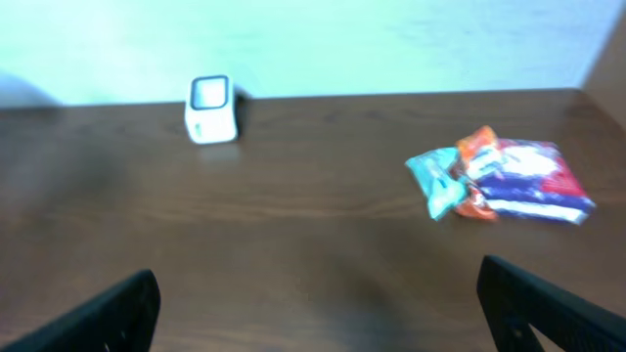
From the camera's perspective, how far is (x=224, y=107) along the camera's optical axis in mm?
589

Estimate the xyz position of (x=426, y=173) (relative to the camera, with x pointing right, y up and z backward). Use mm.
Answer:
(177, 2, -480)

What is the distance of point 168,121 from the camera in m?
0.682

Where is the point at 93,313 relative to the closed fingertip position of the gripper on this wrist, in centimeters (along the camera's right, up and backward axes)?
(-4.7, 0.4, 2.6)

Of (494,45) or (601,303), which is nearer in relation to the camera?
(601,303)

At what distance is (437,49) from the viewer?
25.25 inches

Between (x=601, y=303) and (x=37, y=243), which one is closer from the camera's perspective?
(x=601, y=303)

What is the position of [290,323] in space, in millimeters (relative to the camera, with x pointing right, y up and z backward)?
(-22, -171, -365)

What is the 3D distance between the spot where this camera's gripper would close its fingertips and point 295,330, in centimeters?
30.0

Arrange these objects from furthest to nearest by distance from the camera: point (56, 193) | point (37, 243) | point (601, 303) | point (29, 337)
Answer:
point (56, 193) → point (37, 243) → point (601, 303) → point (29, 337)

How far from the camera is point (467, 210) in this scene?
43.0 centimetres

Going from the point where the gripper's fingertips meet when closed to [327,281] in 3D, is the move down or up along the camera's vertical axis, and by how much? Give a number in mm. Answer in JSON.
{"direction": "down", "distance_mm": 100}

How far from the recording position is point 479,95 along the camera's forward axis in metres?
0.689

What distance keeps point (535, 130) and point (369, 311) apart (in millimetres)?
485

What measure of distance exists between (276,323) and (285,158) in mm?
288

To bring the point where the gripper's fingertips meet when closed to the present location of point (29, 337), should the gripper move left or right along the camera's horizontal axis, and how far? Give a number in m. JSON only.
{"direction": "left", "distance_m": 0.054}

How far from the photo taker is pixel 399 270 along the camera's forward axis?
1.328 feet

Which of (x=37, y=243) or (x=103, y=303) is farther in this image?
(x=37, y=243)

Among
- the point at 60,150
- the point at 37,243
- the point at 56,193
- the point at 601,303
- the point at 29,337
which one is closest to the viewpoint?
the point at 29,337

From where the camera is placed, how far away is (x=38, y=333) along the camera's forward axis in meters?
0.061

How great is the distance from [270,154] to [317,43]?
0.819ft

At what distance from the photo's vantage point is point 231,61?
67.2cm

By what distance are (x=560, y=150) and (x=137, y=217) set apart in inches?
28.27

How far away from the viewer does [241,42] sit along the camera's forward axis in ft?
2.116

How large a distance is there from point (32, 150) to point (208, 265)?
1.661 feet

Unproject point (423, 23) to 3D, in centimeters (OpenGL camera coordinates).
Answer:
(21.8, 29.1, -60.8)

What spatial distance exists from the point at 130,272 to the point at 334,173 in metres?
0.333
